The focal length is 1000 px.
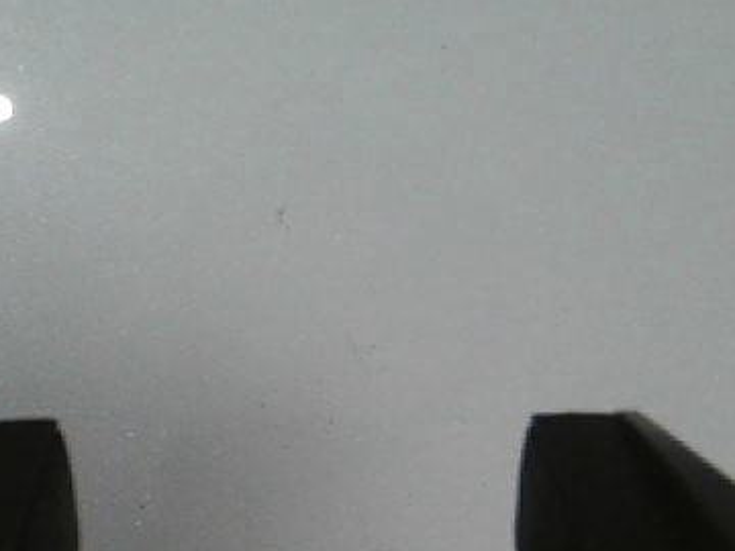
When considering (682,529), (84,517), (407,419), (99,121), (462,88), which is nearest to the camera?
(682,529)

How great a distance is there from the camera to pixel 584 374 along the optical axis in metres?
0.381

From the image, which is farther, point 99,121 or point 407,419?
point 99,121

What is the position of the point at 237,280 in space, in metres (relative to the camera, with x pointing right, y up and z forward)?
(-0.049, -0.002, 0.376)

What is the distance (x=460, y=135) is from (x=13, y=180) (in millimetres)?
179

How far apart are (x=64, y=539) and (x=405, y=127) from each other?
12.63 inches

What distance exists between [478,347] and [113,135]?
0.164 meters

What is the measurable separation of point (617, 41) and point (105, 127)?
0.220m

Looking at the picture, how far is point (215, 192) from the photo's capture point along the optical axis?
0.388m

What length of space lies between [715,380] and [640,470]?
0.990ft

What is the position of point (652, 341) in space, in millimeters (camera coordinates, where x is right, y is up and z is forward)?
(105, -24, 390)

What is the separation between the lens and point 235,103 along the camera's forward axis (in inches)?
15.89

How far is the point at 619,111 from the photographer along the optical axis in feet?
1.397

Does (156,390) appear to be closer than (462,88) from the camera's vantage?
Yes

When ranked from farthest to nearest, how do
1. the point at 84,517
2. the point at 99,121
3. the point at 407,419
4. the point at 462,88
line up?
the point at 462,88
the point at 99,121
the point at 407,419
the point at 84,517

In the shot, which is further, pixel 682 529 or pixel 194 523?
pixel 194 523

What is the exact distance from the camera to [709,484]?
0.097m

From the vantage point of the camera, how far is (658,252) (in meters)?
0.404

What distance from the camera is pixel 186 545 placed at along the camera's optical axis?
0.339m

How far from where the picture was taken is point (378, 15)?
0.429 metres

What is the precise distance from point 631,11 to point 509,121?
82 mm

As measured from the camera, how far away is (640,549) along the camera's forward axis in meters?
0.095

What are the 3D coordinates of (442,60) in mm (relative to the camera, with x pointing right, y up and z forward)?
(31, 91, 425)
